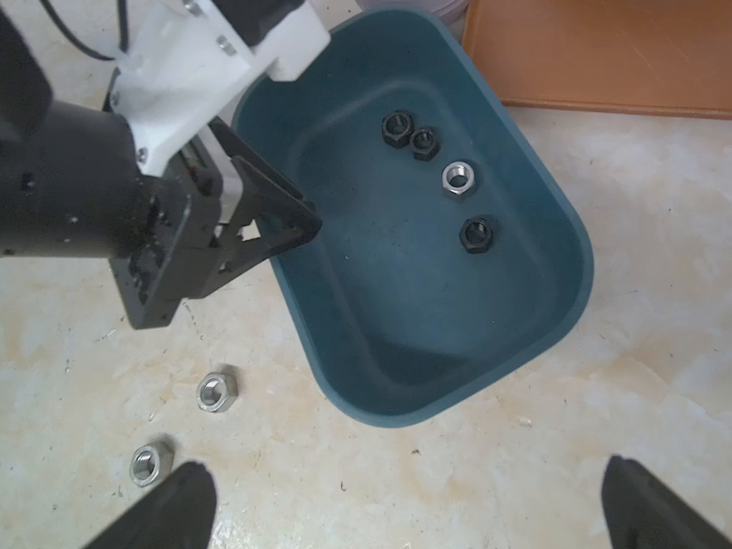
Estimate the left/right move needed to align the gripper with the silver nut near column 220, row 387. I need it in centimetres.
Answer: From here, 13.8 centimetres left.
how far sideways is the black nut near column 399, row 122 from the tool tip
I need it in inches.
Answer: About 0.4 inches left.
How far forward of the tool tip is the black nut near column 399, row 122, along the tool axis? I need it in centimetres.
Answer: Estimated 25.9 centimetres.
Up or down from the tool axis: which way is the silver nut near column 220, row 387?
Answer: Shift down.
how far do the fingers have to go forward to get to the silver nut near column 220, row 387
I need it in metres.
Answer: 0.155 metres or so.
